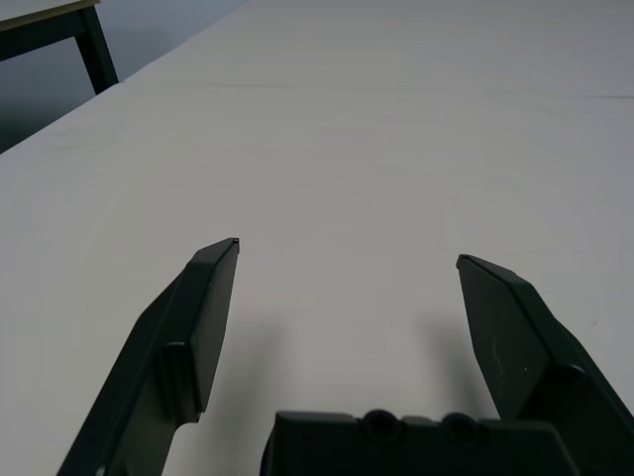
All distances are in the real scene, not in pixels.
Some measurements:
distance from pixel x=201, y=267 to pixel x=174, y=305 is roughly 16 millimeters
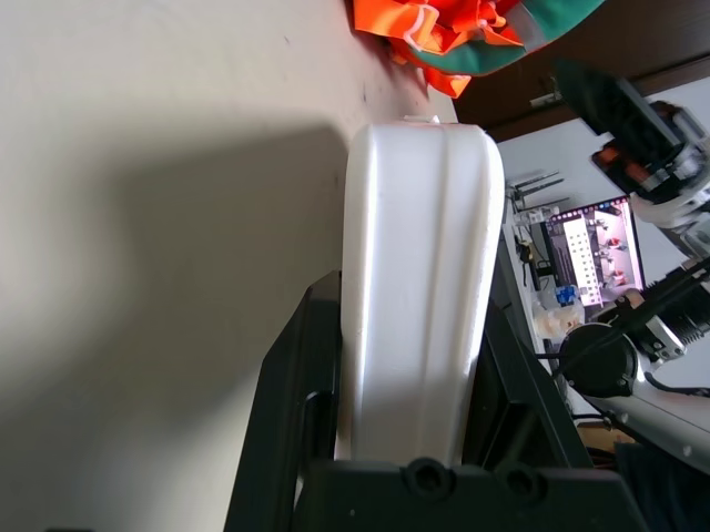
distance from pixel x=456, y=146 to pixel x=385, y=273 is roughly 28 millimeters
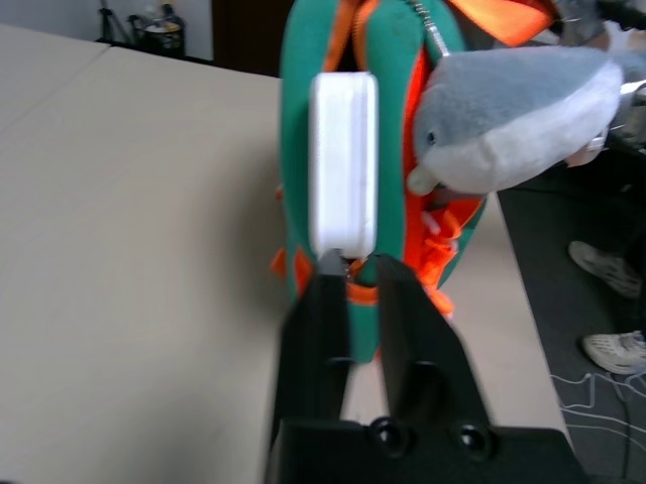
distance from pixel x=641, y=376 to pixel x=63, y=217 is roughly 1656 millimeters
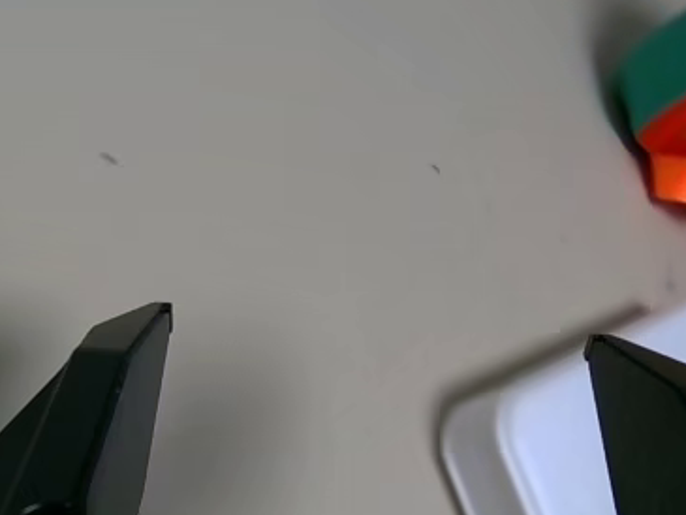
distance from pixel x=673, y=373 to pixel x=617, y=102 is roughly 393 millimeters
